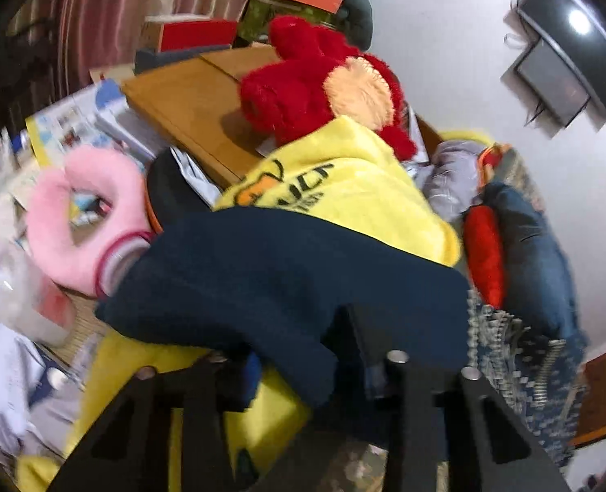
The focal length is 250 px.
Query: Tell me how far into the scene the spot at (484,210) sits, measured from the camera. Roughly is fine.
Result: 312mm
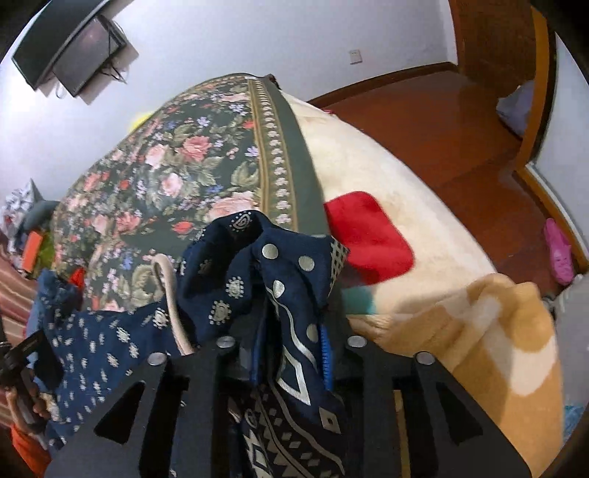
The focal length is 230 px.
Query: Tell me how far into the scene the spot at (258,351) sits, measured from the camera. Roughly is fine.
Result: 75mm
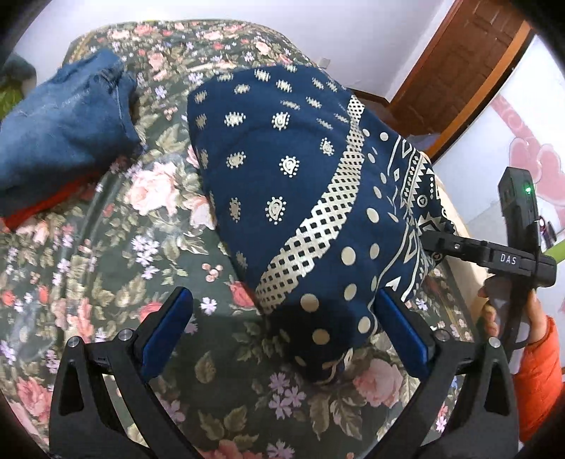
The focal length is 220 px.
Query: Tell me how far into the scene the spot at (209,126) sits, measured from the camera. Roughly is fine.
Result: 128mm
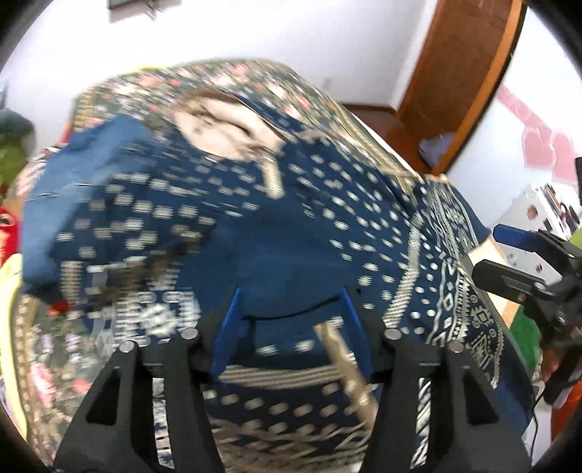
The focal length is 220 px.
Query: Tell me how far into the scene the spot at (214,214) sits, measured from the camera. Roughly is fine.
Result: 217mm
